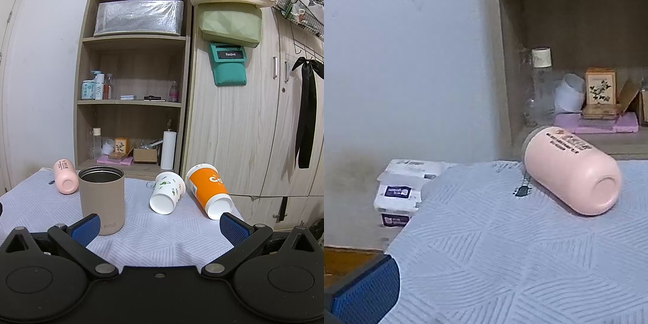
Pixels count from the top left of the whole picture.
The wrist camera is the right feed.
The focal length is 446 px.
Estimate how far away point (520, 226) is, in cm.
40.2
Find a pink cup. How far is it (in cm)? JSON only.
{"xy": [572, 172], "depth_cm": 39.9}
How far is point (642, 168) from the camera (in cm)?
50.4
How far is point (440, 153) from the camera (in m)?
1.276
